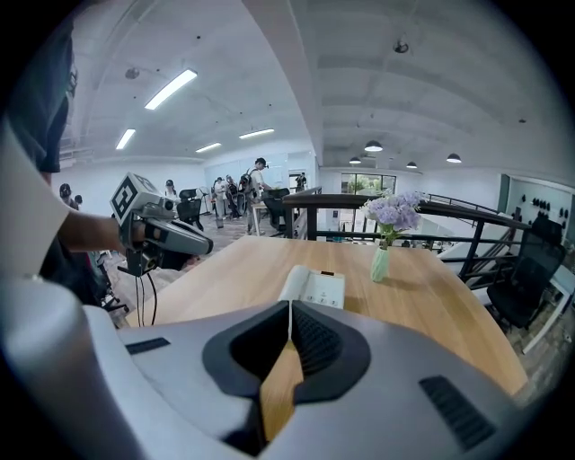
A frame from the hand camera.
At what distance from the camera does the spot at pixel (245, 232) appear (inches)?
~140.3 in.
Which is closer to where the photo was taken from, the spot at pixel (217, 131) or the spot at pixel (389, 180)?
The spot at pixel (217, 131).
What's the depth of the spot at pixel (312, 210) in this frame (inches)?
~32.4 in.
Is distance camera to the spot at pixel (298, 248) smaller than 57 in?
Yes.
